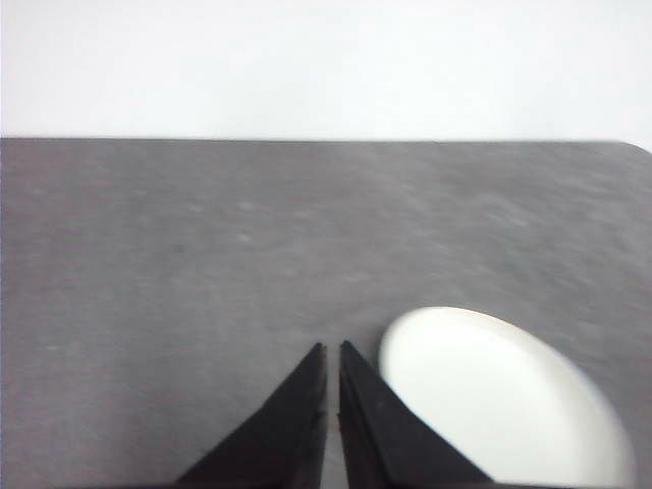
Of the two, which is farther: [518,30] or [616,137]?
[616,137]

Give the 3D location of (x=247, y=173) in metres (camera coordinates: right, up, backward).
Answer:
(-0.130, 0.107, -0.695)

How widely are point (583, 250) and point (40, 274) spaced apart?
2.276 ft

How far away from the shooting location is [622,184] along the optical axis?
2.935 ft

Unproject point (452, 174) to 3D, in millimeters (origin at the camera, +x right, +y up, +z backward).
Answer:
(208, 123, -810)

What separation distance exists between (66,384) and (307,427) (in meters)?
0.369

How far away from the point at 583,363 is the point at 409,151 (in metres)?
0.489

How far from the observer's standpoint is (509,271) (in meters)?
0.606

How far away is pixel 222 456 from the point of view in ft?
0.240

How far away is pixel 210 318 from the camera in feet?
1.503

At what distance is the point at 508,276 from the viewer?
0.597m

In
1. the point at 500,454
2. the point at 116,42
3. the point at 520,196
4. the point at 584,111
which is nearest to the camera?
the point at 500,454

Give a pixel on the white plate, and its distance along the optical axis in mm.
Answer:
(504, 402), 427 mm

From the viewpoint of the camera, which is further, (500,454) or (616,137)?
(616,137)

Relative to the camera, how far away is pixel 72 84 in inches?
25.37

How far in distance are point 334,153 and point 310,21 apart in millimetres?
207

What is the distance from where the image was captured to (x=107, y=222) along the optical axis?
54.9 cm

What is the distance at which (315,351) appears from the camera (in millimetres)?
116
